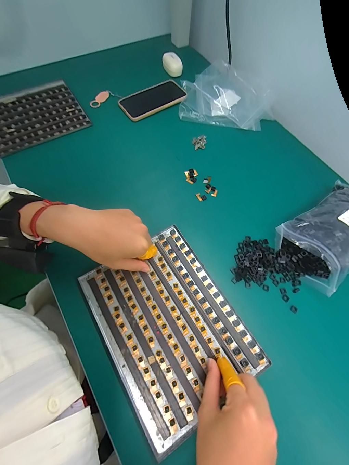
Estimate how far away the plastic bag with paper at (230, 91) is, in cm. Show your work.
Edge pixels: (179, 109), (269, 109)
Real size across the line of sight ≈ 22.0 cm
Size in the image = 269 - 179 = 90 px
Focal length ≈ 190 px
Distance from the camera = focal length * real size / size in the image = 190 * 22.0 / 90 = 46.4 cm
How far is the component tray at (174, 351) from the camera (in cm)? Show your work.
Edge pixels: (90, 270), (185, 439)
Real size across the line of sight ≈ 29.1 cm
Size in the image = sqrt((185 - 90)^2 + (439 - 270)^2) = 194 px
Distance from the camera = focal length * real size / size in the image = 190 * 29.1 / 194 = 28.5 cm
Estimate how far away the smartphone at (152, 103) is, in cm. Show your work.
Edge pixels: (123, 112), (181, 87)
Real size across the line of sight ≈ 15.6 cm
Size in the image = sqrt((181 - 123)^2 + (112 - 87)^2) = 63 px
Distance from the camera = focal length * real size / size in the image = 190 * 15.6 / 63 = 47.0 cm
